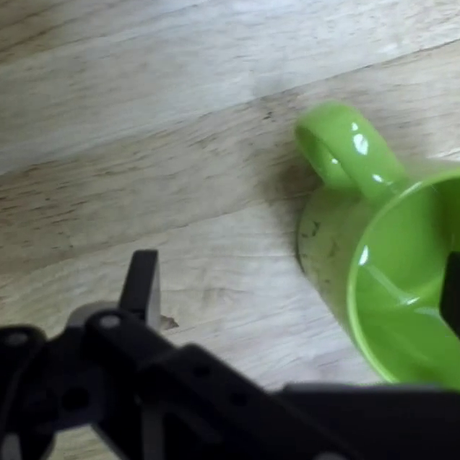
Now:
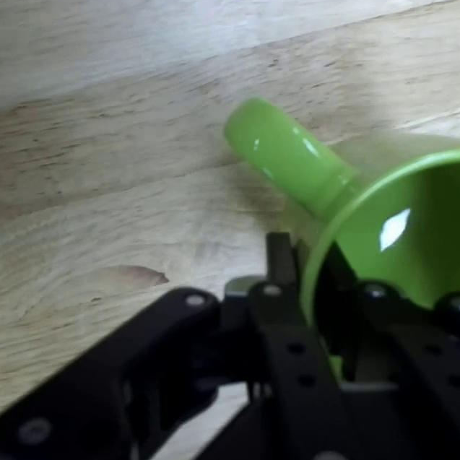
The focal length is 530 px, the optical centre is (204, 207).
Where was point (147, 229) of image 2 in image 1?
hidden
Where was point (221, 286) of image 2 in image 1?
[228, 328]
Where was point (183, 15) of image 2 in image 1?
[179, 76]
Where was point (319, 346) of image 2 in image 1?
on the gripper
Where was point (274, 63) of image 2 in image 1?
[269, 115]
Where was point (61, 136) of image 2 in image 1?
[70, 194]
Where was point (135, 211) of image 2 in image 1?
hidden
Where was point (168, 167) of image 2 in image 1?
[172, 218]
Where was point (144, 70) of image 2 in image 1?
[145, 129]
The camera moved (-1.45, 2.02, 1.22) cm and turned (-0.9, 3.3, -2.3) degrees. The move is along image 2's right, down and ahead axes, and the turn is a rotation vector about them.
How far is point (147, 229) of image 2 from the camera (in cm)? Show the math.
In image 1: hidden, so can't triangulate
Depth by eye ≈ 26.4 cm
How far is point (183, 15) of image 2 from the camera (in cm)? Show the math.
In image 1: (179, 76)
Lens distortion: small
Corrected for the turn = (179, 76) rotated by (0.9, -3.3, 2.3) degrees = (154, 65)
Shift in y = 65 - 15 = 50 px
Pixels from centre = 65 - 207 = -142 px
Depth = (focal length × move down - pixels from centre × move ahead) / shift = (530 × 2.02 - (-142) × 1.22) / 50 = (1070.6 - (-173.24)) / 50 = 1243.84 / 50 = 24.9 cm
